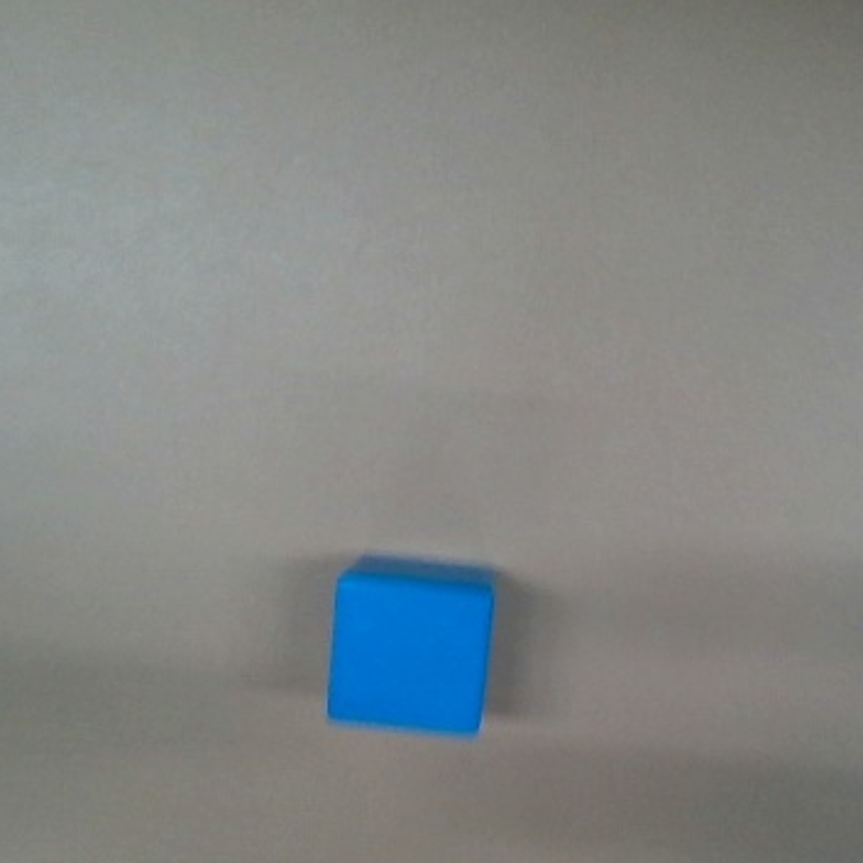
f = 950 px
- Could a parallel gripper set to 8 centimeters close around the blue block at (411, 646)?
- Yes
